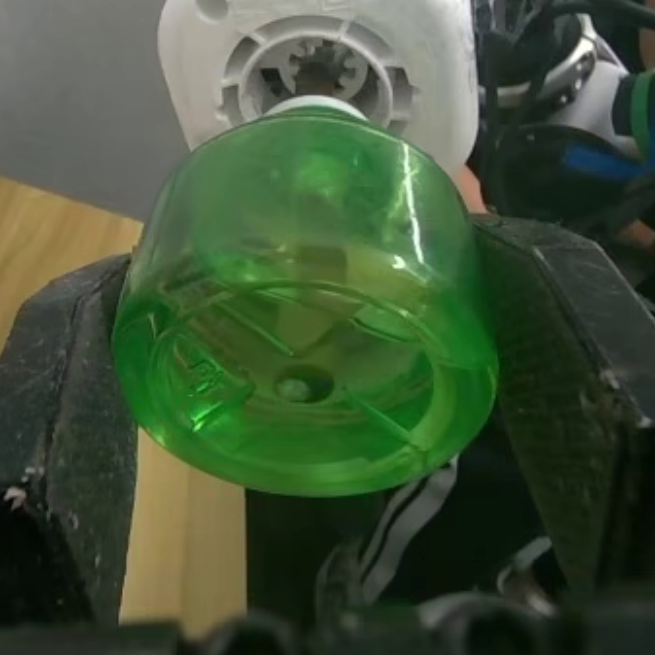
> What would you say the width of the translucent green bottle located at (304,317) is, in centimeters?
Best guess: 4.4 centimeters.
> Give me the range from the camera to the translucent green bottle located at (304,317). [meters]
I'd say 0.086 meters.
